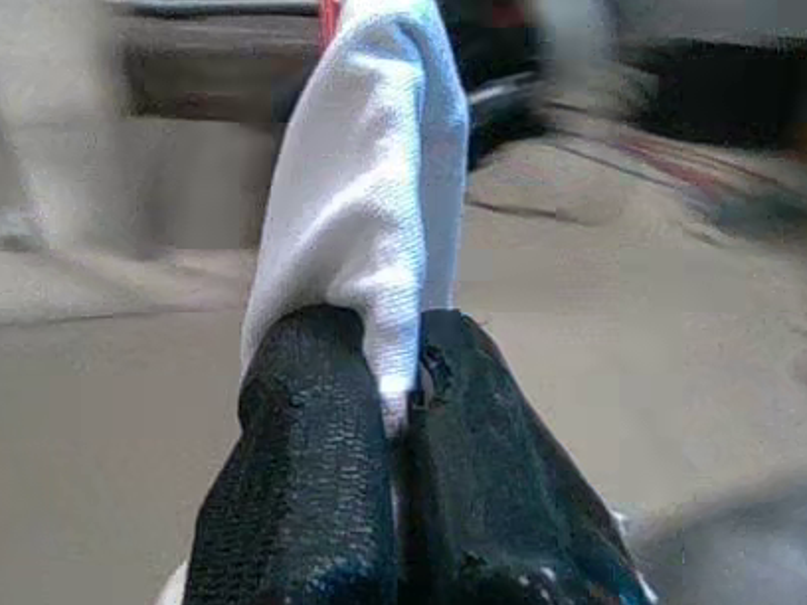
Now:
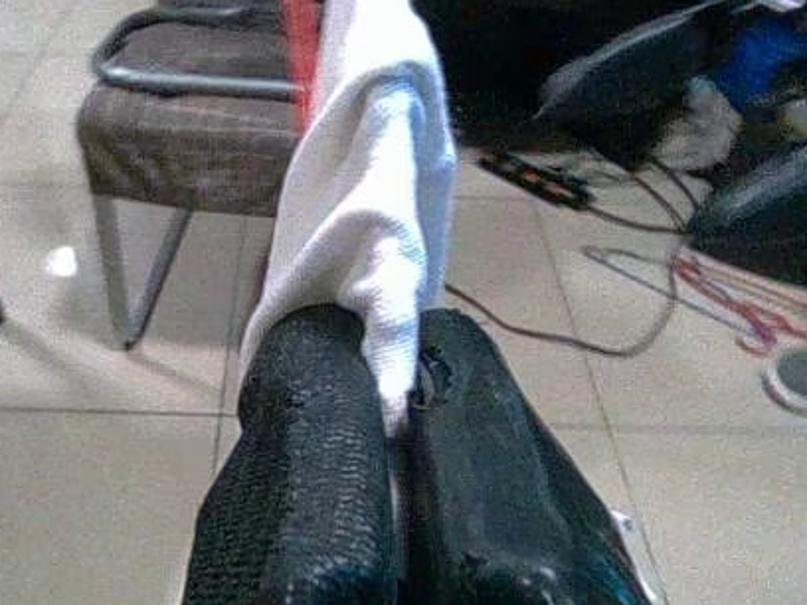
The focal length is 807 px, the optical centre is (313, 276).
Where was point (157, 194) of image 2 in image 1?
[186, 110]
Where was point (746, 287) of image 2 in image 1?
[686, 156]
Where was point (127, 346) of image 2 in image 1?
[158, 253]
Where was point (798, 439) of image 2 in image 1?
[742, 275]
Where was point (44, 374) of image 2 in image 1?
[78, 288]
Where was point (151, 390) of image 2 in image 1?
[188, 290]
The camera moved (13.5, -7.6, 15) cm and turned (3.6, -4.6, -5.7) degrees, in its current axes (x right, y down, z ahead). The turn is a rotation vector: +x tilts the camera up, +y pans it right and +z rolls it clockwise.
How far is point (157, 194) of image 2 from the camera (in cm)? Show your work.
In image 1: (186, 110)
Lens distortion: small
Without the rotation = (186, 110) rotated by (-3.6, 4.6, 5.7) degrees = (267, 155)
Parallax in x = 267 - 157 = 110 px
Pixels from centre = 267 - 313 = -46 px
Depth = (focal length * move right - pixels from centre * move ahead) / parallax = (807 * 13.5 - (-46) * 15) / 110 = (10894.5 - (-690)) / 110 = 11584.5 / 110 = 105.3 cm
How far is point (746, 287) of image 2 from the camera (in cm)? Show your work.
In image 1: (686, 156)
Lens distortion: small
Without the rotation = (686, 156) rotated by (-3.6, 4.6, 5.7) degrees = (773, 246)
Parallax in y = 246 - 287 = -41 px
Pixels from centre = 246 - 276 = -30 px
Depth = (focal length * move down - pixels from centre * move ahead) / parallax = (807 * (-7.6) - (-30) * 15) / (-41) = (-6133.2 - (-450)) / (-41) = -5683.2 / (-41) = 138.6 cm
